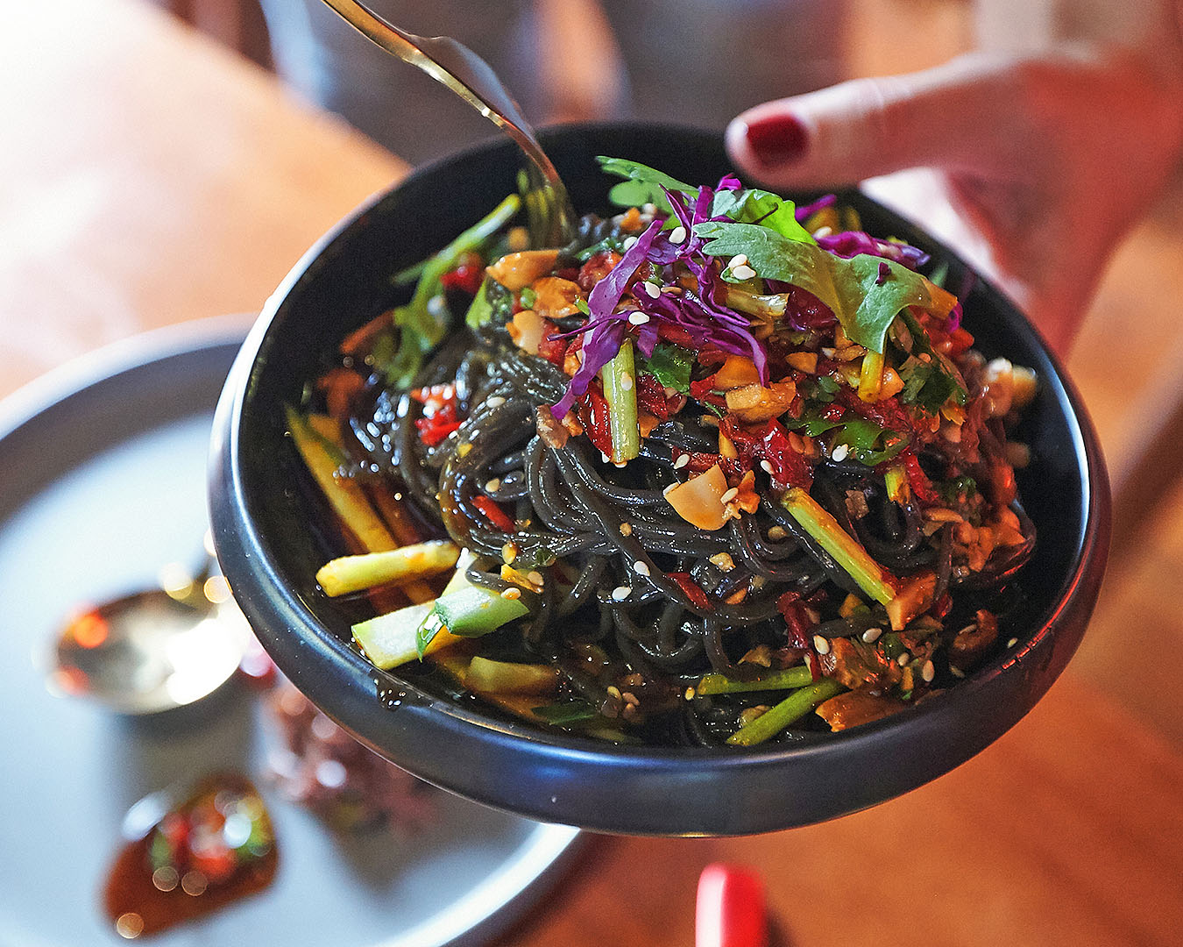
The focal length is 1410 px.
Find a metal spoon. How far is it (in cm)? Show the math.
Pixel: (152, 645)
Edges: (51, 673), (245, 622)
Span in the image = √((245 − 51)² + (673 − 622)²) = 201 px
Physical span ≈ 5.4 cm
Depth = focal length × physical span ÷ span in the image = 1410 × 5.4 ÷ 201 = 37.9 cm
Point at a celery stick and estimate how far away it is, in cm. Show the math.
Pixel: (387, 566)
Edges: (317, 580), (459, 551)
Span in the image = √((459 − 317)² + (580 − 551)²) = 145 px
Physical span ≈ 3.1 cm
Depth = focal length × physical span ÷ span in the image = 1410 × 3.1 ÷ 145 = 30.1 cm
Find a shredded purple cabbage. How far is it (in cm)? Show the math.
Pixel: (665, 304)
Edges: (551, 411), (740, 186)
Span in the image = √((740 − 551)² + (411 − 186)²) = 294 px
Physical span ≈ 5.8 cm
Depth = focal length × physical span ÷ span in the image = 1410 × 5.8 ÷ 294 = 27.8 cm
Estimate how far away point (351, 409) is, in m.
0.34
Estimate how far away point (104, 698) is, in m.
0.36
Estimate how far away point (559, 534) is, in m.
0.30
